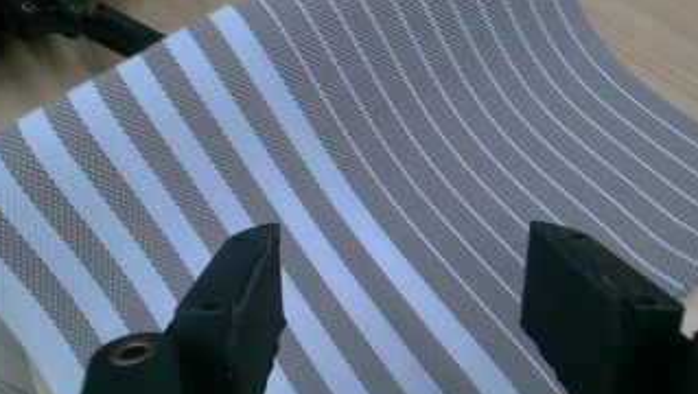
camera to the mat near (370, 147) distance pls 237 mm
what is distance between the mat near (370, 147) and the surface at (429, 58) 59 mm
What's the distance from my viewpoint to the surface at (296, 386)? 186 mm
Give me the direct distance from the surface at (296, 204) to the surface at (296, 386). 82 mm
How far is the surface at (296, 204) from where the picture was taken? 226 mm
Is the surface at (429, 58) located more distant from the camera compared to the surface at (42, 303)? True or false? true
Taking 100 mm as the threshold, is the surface at (198, 235) beyond it from the camera? True or false? true
